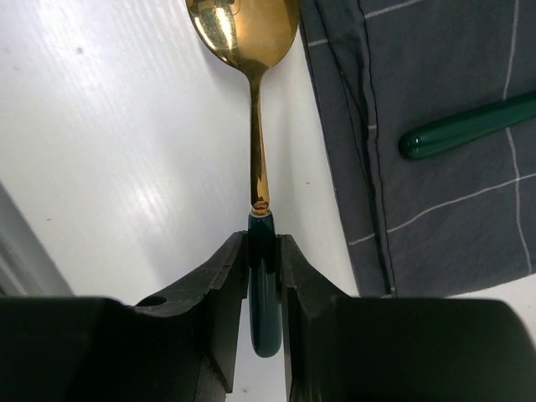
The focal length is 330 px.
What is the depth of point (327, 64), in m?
0.140
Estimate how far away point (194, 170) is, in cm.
15.6
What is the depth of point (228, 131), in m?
0.151
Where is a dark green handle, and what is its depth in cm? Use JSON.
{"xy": [436, 137], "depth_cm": 15.0}
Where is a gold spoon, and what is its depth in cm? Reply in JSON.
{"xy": [249, 33], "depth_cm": 11.7}
